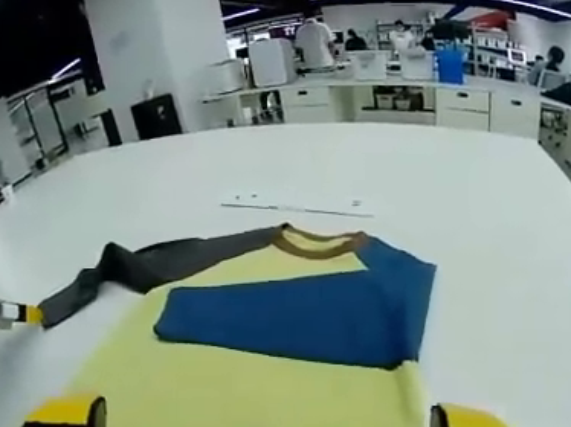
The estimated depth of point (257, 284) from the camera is 38.4 centimetres.
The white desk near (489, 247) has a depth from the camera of 37.7 centimetres.
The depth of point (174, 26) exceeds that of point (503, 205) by 214.8 centimetres.
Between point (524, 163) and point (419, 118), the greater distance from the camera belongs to point (419, 118).
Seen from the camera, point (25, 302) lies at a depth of 42.7 centimetres.
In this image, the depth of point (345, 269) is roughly 38.5 centimetres.
